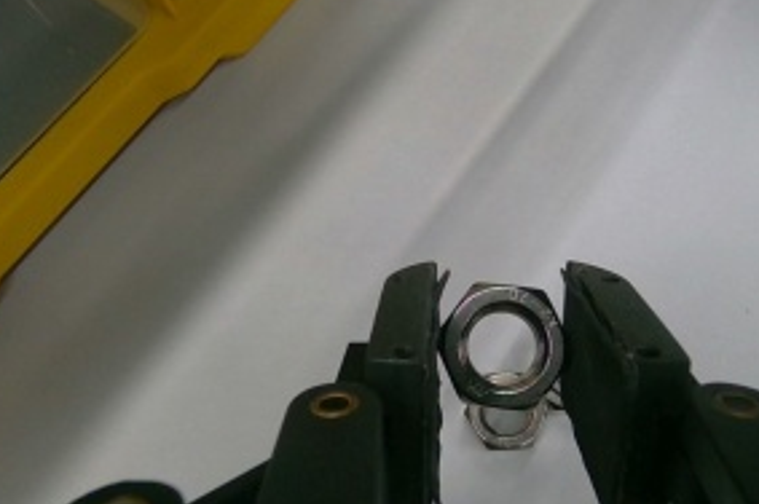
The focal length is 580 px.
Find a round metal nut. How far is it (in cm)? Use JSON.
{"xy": [516, 392], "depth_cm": 8.8}
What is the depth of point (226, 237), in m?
0.190
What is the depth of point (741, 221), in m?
0.185
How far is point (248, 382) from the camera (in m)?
0.175
